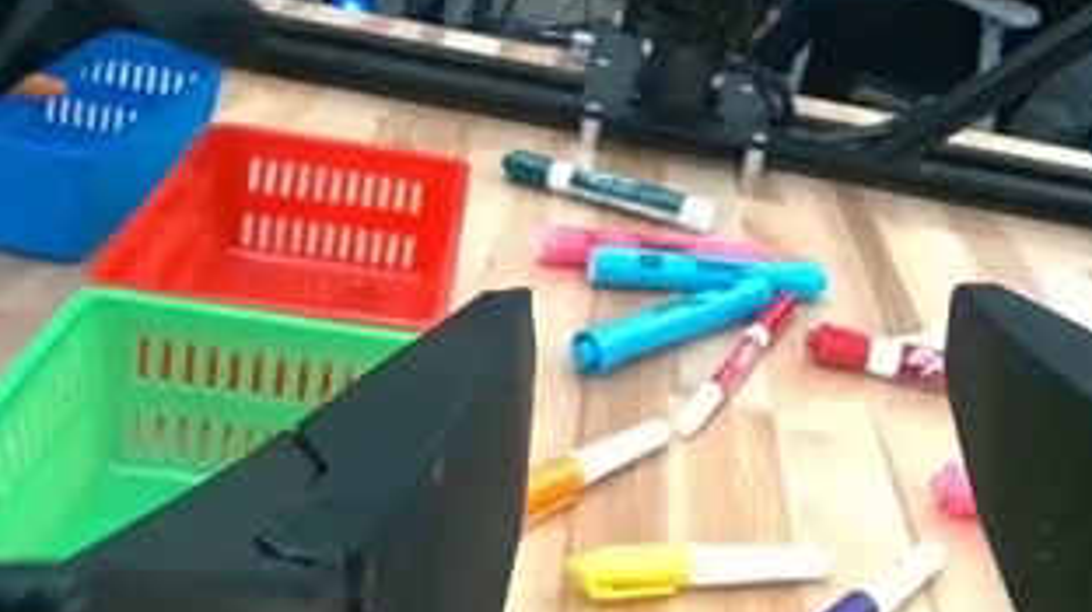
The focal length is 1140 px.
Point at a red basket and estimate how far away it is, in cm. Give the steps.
Position in the image: (295, 222)
Edges: (152, 202), (456, 248)
Span in pixels = √((456 − 152)² + (248 − 202)²) = 307 px
Physical span ≈ 12.8 cm
Distance = focal length × physical span / span in pixels = 1140 × 12.8 / 307 = 47.5 cm
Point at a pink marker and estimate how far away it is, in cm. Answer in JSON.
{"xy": [565, 243], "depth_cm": 56.3}
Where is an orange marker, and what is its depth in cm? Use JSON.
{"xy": [614, 452], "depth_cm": 40.7}
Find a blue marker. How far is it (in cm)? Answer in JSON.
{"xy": [628, 340], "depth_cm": 47.5}
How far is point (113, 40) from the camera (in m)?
0.571
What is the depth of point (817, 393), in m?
0.490
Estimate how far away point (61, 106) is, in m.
0.574
